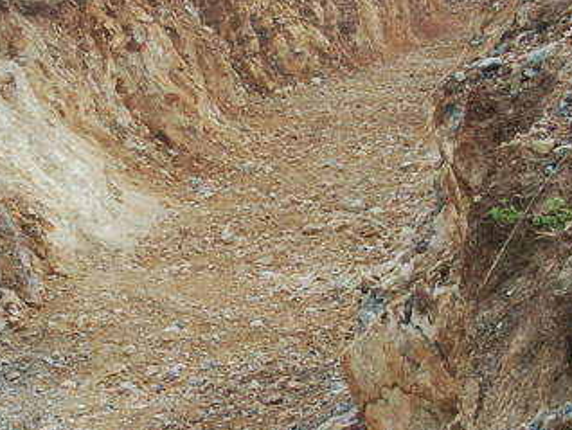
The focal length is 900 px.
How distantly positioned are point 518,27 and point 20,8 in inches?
408

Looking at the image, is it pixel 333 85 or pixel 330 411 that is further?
pixel 333 85

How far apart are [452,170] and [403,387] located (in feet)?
6.18

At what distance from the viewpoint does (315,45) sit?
26810 mm

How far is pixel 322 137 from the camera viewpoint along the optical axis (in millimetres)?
20938

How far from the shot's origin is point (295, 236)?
15.9 m

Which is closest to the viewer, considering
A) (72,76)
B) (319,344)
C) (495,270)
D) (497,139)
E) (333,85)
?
(495,270)

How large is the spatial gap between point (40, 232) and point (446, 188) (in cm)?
783

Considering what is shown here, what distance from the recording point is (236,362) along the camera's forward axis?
38.3 feet

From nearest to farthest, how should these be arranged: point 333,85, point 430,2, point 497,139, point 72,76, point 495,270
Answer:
point 495,270 < point 497,139 < point 72,76 < point 333,85 < point 430,2

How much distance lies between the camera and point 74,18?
17.7m

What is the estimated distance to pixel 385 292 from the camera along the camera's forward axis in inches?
377

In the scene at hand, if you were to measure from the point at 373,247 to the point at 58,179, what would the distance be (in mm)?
5469

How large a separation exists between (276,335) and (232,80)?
11.9 metres

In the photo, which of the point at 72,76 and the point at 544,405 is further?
the point at 72,76

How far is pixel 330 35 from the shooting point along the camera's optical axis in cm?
2779

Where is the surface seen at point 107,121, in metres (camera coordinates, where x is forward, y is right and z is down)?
(17.88, -3.61, -1.89)

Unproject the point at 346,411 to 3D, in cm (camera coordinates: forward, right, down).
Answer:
(911, 60, 198)

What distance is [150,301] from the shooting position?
13.6 meters

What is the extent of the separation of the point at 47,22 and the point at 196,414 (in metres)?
9.58

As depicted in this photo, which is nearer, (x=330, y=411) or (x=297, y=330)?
(x=330, y=411)

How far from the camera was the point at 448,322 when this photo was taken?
271 inches

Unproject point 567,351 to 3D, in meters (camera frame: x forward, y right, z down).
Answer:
(5.22, 1.57, 0.77)
